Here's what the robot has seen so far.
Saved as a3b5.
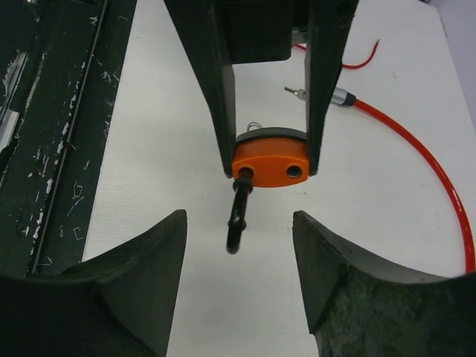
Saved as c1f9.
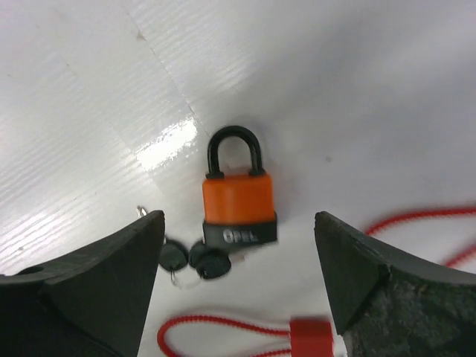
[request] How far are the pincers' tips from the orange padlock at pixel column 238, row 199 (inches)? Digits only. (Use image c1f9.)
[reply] 0.8
